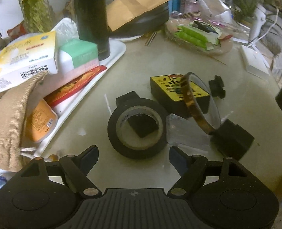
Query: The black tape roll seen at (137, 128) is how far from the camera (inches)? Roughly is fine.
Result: 7 in
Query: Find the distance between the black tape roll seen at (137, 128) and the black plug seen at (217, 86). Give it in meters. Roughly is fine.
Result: 0.15 m
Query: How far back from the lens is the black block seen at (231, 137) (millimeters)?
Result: 146 mm
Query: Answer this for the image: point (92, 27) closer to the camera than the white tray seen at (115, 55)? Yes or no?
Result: Yes
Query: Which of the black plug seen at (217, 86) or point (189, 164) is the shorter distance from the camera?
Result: Point (189, 164)
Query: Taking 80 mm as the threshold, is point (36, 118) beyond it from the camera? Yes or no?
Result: Yes
